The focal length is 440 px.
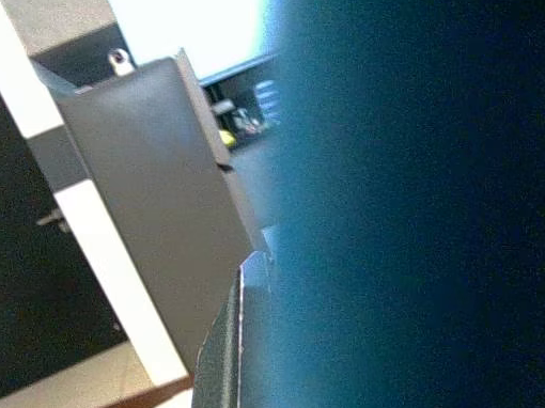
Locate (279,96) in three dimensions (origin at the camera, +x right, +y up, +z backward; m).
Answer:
(0.001, 0.012, -0.049)

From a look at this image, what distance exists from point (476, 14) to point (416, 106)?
1.1 centimetres

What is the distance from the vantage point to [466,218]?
49mm

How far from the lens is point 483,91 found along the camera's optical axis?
0.152 ft

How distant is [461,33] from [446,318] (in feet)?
0.102

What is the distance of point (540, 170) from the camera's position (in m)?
0.048

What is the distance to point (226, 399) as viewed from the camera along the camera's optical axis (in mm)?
75

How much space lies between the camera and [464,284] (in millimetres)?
50

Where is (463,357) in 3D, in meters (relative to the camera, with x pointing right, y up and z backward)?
(0.022, -0.018, -0.052)

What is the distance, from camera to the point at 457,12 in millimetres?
46

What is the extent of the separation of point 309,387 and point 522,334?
2.6cm

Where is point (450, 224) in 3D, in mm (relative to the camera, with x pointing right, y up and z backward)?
(19, -2, -49)

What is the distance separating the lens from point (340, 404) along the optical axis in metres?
0.055

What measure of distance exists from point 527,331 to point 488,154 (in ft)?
0.070

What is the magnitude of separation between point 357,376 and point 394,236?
1.8 centimetres

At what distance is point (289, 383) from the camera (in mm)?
61

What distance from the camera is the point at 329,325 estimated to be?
0.053 metres

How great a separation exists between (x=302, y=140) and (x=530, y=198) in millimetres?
25
